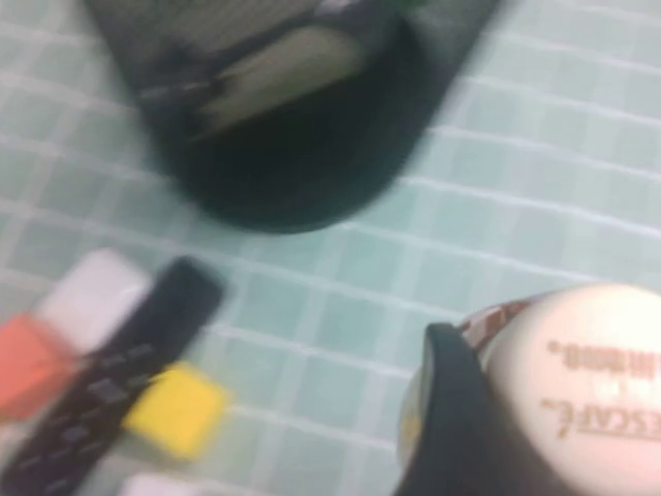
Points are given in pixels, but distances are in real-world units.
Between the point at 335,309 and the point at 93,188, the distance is 0.199 m.
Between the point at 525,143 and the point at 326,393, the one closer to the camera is the point at 326,393.
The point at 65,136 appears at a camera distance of 0.481 m.
